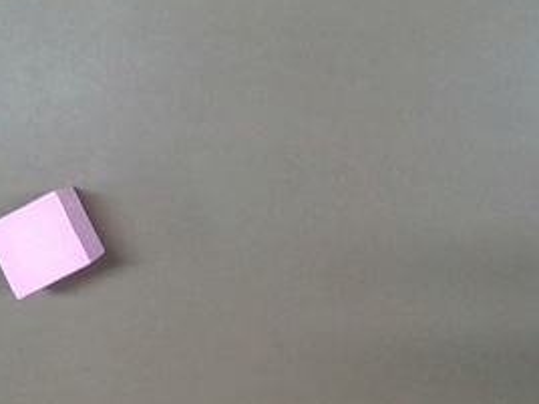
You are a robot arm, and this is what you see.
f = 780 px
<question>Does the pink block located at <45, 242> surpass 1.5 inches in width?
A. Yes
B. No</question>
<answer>A.</answer>
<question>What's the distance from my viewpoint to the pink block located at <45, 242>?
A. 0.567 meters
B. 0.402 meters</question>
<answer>A.</answer>
